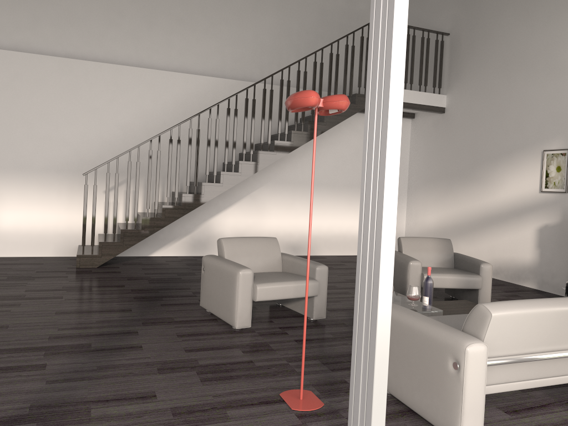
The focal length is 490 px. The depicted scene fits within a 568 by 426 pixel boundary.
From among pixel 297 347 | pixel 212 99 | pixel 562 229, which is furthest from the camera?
pixel 212 99

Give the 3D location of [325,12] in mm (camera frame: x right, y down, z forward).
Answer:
(853, -3696, 10008)

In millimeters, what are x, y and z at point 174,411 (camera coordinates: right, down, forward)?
(-597, 1185, 2680)

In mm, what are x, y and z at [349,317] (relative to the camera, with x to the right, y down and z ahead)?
(640, 1209, 4830)

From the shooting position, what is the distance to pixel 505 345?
8.41 ft

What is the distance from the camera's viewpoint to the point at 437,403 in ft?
8.39

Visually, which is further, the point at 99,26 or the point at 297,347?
the point at 99,26

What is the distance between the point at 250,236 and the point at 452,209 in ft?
11.5

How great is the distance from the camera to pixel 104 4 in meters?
8.49

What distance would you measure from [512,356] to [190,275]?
181 inches

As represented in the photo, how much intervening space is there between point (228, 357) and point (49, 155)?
5.22 m

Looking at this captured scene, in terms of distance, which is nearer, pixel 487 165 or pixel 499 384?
pixel 499 384

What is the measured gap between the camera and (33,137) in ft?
23.8

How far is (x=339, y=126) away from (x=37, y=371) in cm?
694

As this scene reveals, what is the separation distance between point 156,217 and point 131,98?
82.0 inches

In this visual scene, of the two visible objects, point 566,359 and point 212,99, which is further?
point 212,99

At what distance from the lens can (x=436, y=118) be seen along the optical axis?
353 inches

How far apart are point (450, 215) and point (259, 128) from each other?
364cm

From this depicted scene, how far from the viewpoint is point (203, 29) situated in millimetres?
9119

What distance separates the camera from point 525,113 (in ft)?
23.3

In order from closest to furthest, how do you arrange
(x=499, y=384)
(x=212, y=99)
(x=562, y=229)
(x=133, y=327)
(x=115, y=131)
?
(x=499, y=384)
(x=133, y=327)
(x=562, y=229)
(x=115, y=131)
(x=212, y=99)

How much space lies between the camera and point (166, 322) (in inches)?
170

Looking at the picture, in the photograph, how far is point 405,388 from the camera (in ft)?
9.24
